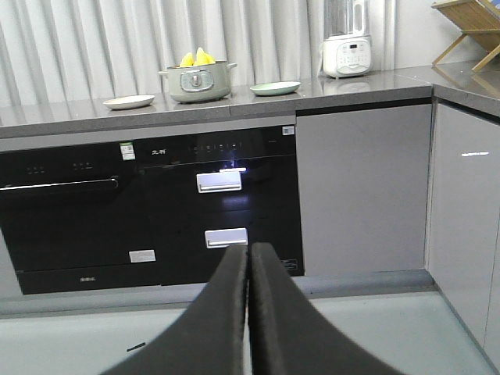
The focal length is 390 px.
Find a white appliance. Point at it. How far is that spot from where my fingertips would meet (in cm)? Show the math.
Where the fingertips would meet: at (250, 272), depth ≈ 12.0 cm
White appliance: at (348, 42), depth ≈ 164.8 cm
Ahead = object depth - fingertip depth = 164.8 - 12.0 = 152.8 cm
Right of the fingertips ≈ 41.5 cm
Down from the fingertips ≈ -59.8 cm
Total distance = sqrt(ahead^2 + right^2 + down^2) = sqrt(152.8^2 + 41.5^2 + (-59.8)^2) = 169.3 cm
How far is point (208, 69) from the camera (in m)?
1.404
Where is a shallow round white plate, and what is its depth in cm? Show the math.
Location: (122, 105)
Edges: (106, 105), (152, 99)
Apparent size = sqrt((152 - 106)^2 + (105 - 99)^2) = 46 px
True size ≈ 17.3 cm
Depth = focal length * true size / apparent size = 390 * 17.3 / 46 = 146.7 cm
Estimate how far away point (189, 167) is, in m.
1.423
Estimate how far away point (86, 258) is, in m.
1.564
